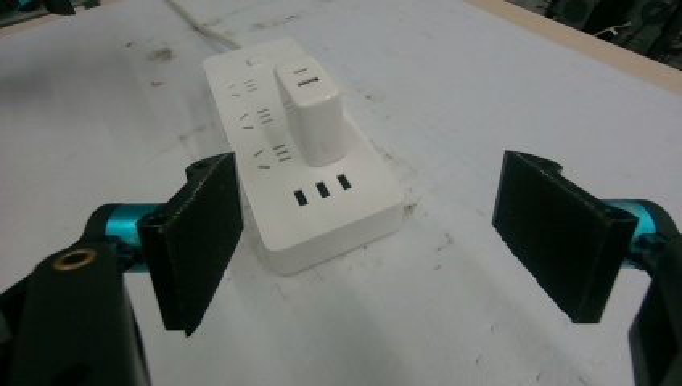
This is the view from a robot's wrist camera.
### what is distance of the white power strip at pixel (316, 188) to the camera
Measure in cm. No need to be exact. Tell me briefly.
About 21 centimetres from the camera.

